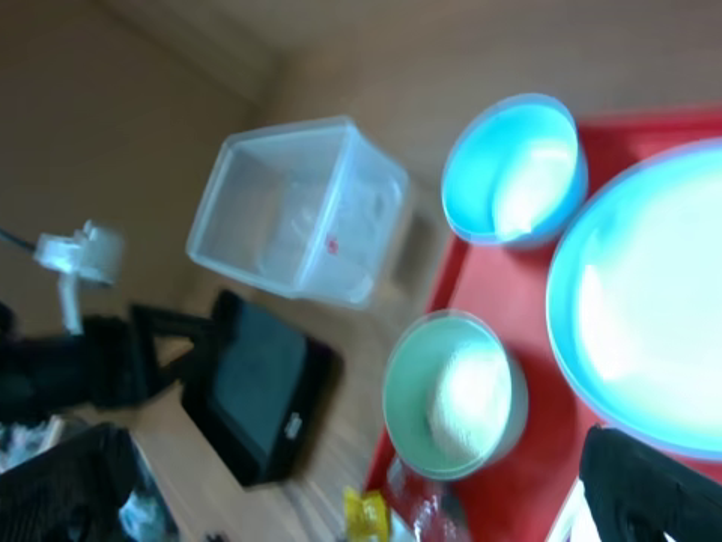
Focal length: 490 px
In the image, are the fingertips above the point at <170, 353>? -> no
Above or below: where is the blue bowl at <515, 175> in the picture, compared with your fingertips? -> above
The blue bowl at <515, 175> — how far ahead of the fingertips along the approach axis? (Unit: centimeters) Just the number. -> 35.5
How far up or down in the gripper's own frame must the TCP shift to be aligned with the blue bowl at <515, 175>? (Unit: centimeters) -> down 3.2
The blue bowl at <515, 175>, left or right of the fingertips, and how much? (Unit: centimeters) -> right 13.6
